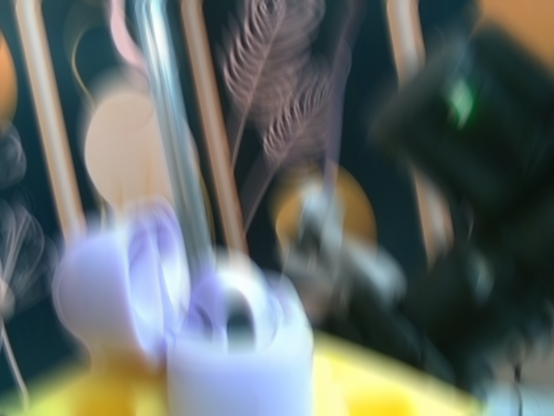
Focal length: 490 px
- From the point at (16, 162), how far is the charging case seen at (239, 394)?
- 65.6 cm
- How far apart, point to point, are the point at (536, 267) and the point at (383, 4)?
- 57.8 cm
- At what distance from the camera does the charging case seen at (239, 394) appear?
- 5.9 cm
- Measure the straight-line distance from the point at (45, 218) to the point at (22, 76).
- 19.8 cm
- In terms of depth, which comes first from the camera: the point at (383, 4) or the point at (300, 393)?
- The point at (300, 393)
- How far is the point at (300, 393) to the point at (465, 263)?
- 18.8 cm
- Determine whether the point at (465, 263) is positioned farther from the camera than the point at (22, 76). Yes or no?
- No
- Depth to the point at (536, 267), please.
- 21.7 cm
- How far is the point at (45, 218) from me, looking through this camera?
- 64.6 cm
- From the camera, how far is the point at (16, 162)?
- 61.3 cm
